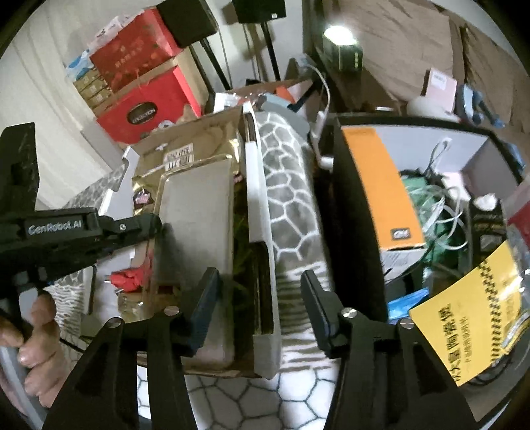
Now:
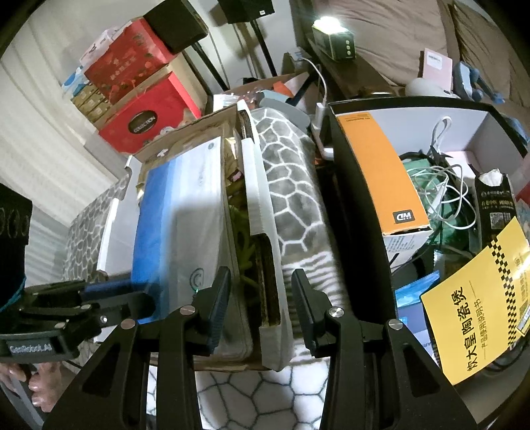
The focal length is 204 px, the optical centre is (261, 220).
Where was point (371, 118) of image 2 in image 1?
[374, 134]
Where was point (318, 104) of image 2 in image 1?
[319, 113]
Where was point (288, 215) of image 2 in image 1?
[284, 222]
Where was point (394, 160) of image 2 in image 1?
[395, 178]
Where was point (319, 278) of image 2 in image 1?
hidden
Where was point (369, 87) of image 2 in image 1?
[373, 102]
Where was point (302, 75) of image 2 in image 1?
[305, 82]
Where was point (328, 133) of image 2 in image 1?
[329, 143]
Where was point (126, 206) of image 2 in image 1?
[119, 198]
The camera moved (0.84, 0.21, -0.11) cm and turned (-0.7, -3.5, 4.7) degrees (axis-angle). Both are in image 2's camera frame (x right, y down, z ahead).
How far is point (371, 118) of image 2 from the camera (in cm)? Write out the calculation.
In image 1: (374, 134)
Lens distortion: too large to triangulate
Estimated depth ≈ 16.4 cm
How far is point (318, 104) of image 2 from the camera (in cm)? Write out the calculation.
In image 1: (319, 113)
Lens distortion: too large to triangulate
Estimated depth ≈ 42.3 cm
